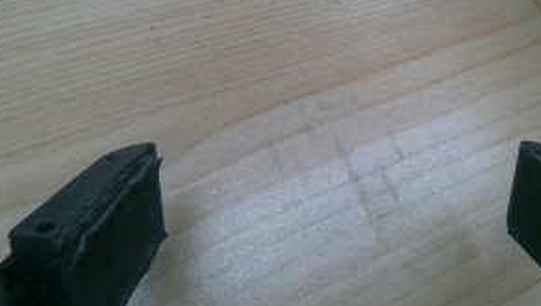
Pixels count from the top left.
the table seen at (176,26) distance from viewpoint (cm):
13.7
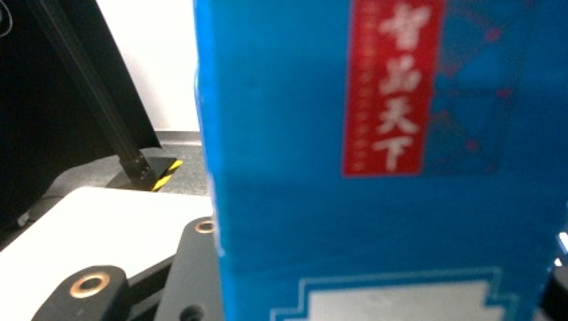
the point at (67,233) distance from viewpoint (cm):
45.8
